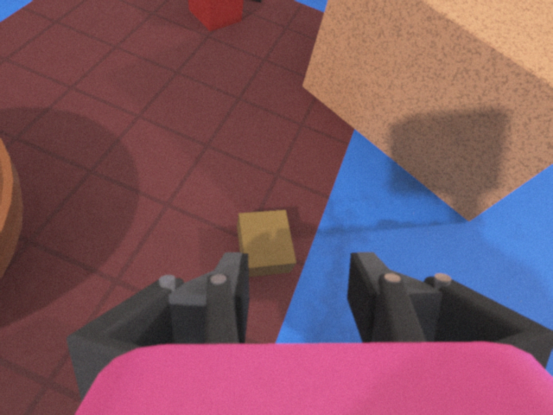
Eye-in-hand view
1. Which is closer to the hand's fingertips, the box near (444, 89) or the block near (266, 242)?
The block
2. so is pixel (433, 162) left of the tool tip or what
No
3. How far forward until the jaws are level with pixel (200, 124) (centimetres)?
Around 11.2 centimeters
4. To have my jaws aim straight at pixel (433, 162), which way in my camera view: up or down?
Up
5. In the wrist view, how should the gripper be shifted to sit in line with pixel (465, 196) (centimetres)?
10.6 centimeters to the right, then 0.3 centimeters up
